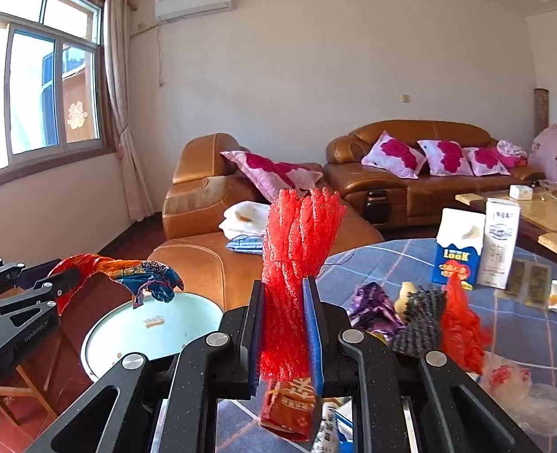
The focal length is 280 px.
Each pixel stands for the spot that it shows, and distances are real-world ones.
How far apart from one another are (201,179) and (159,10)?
6.886 ft

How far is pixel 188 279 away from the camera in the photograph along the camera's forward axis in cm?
92.3

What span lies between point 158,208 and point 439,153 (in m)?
2.769

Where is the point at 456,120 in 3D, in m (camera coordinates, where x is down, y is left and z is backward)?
(-1.183, -2.033, -2.491)

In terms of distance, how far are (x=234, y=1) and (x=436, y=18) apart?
229.7 cm

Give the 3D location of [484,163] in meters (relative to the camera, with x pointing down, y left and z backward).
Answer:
(-0.551, -1.868, -1.946)

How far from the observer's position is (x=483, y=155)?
6.592 ft

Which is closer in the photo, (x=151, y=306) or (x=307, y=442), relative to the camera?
(x=307, y=442)

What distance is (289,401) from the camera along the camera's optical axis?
19.6 cm

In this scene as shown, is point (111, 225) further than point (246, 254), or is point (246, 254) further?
point (111, 225)

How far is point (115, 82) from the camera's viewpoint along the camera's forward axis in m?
1.925

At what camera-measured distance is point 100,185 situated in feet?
6.365

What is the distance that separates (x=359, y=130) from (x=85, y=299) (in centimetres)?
261.9

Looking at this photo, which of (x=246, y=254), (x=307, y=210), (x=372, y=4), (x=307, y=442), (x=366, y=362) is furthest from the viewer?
(x=372, y=4)

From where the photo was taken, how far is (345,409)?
0.140 meters

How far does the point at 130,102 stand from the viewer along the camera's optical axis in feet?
7.583

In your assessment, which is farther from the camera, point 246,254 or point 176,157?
point 176,157

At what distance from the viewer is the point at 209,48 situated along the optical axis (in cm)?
221.9

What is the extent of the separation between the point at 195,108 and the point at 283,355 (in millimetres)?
2718

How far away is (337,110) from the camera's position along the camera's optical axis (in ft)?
8.140

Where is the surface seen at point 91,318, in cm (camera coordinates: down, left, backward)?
(54.3, 108.5, -126.8)

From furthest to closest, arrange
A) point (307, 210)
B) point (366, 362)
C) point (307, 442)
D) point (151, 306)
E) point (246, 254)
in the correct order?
point (246, 254)
point (151, 306)
point (307, 442)
point (307, 210)
point (366, 362)

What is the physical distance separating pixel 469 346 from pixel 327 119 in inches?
102.62
